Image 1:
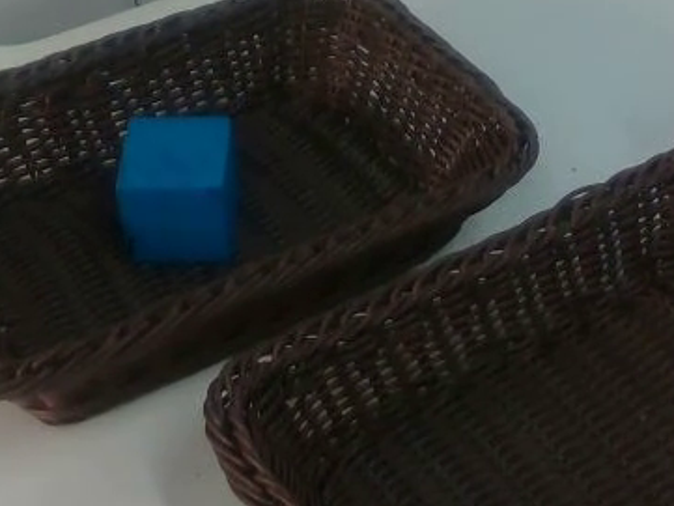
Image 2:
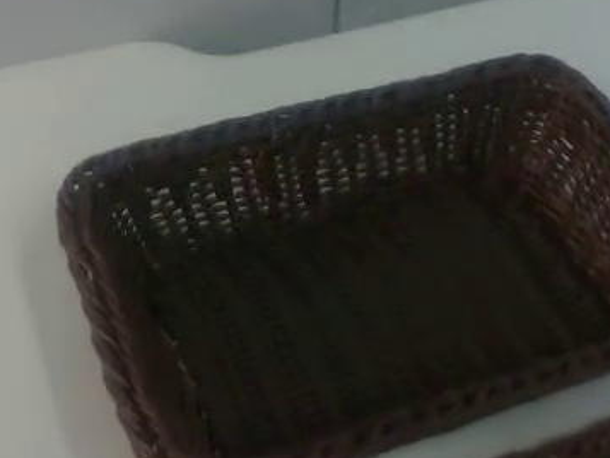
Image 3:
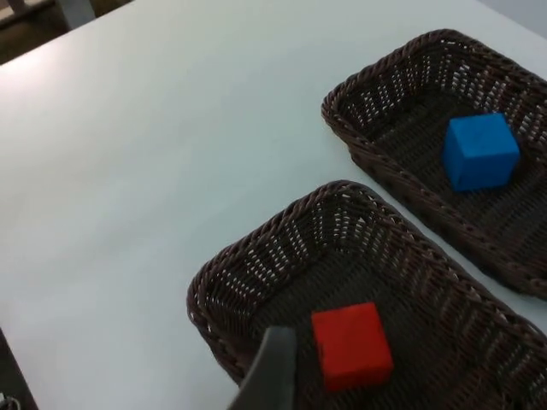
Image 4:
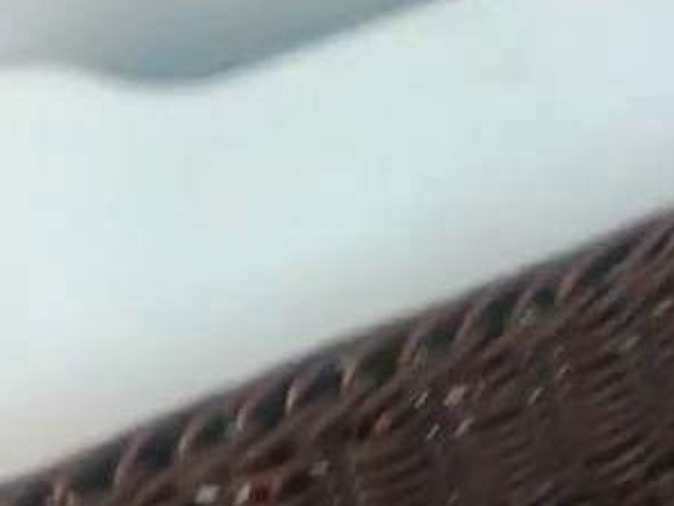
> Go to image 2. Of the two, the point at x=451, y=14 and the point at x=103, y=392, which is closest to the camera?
The point at x=103, y=392
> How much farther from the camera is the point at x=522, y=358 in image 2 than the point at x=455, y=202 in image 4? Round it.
16 centimeters
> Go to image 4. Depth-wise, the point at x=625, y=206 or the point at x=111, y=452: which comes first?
The point at x=111, y=452
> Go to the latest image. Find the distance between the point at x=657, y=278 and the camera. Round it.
28 centimeters
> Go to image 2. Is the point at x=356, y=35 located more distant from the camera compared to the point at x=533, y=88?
Yes
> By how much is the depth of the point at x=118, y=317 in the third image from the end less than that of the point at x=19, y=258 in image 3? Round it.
7 centimeters
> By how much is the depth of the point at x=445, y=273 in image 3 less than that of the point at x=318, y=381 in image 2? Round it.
9 centimeters
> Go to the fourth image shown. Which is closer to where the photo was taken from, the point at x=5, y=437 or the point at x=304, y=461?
The point at x=304, y=461
